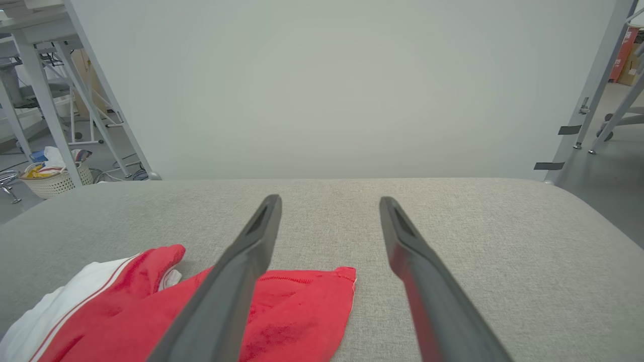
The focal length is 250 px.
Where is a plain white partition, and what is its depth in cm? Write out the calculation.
Position in the image: (326, 90)
Opposite edges: (112, 89), (582, 89)
Span in the image = 582 - 112 = 470 px
Actual span: about 117.1 cm
Distance from the camera = focal length * actual span / span in the image = 250 * 117.1 / 470 = 62.3 cm
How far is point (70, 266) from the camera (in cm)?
31.7
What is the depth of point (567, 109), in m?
0.52
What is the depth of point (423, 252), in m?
0.08
